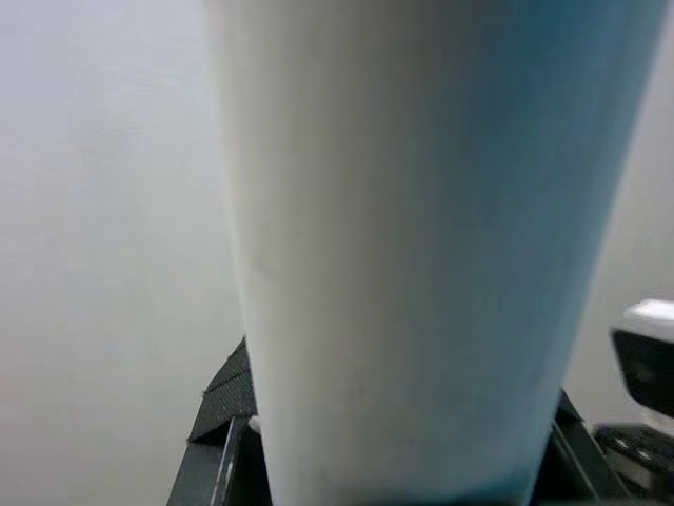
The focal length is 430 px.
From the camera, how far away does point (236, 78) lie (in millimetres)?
42

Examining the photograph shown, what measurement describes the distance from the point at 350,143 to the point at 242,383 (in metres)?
0.051

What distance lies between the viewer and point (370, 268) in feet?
0.139

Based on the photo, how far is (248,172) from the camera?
45 mm

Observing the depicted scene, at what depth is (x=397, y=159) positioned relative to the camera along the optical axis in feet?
0.123

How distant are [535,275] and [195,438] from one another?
0.185 ft

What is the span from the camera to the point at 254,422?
67 mm

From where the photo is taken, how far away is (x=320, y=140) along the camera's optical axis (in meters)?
0.039

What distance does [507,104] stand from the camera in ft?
0.118

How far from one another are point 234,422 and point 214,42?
54 millimetres

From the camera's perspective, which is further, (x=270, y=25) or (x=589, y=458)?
(x=589, y=458)

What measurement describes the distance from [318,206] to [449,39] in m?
0.018

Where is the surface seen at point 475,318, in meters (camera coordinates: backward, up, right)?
(-0.045, -0.007, 0.014)

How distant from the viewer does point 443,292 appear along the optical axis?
1.70 inches

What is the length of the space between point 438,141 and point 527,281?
0.062ft

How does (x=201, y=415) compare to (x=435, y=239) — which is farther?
(x=201, y=415)

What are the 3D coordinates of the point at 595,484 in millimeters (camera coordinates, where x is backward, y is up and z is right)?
(-61, -34, 37)

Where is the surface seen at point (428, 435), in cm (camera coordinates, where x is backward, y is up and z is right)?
(-5.2, -2.2, 1.0)

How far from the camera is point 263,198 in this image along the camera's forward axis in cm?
4.4
